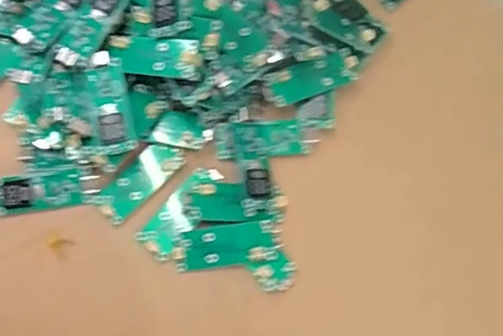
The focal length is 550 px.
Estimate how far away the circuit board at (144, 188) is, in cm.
28.0
